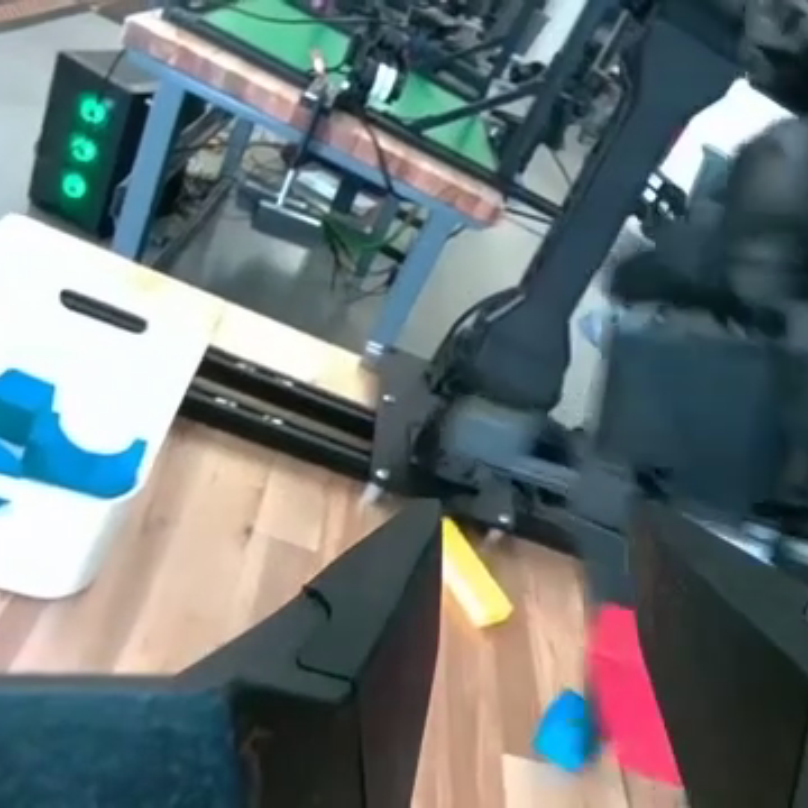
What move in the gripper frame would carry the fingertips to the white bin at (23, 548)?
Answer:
In the end effector's own frame, reaching the white bin at (23, 548) takes a move of 23.2 centimeters left, 12.6 centimeters down and 20.8 centimeters forward.
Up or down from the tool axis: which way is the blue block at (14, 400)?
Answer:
To aim directly at the blue block at (14, 400), the end effector must shift, in its own frame, down.
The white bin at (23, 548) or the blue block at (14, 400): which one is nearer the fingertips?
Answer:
Pretty sure it's the white bin.
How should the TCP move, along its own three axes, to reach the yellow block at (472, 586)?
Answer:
Move 1.8 centimeters left, 24.0 centimeters down and 34.9 centimeters forward.
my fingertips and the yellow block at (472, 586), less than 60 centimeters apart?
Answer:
Yes.
